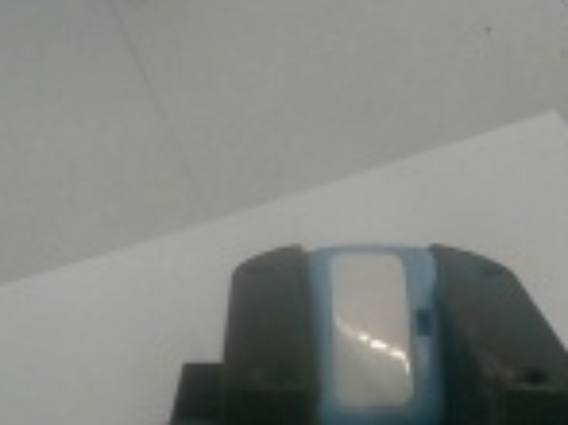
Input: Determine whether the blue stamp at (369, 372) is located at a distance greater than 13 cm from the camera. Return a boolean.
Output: false
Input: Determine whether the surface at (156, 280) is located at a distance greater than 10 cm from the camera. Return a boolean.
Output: true
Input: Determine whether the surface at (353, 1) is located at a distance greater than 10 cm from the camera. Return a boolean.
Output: true
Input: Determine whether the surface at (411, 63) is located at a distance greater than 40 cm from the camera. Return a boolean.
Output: false
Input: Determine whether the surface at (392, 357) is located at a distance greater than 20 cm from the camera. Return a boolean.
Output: false
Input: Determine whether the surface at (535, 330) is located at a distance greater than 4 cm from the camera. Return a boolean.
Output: true
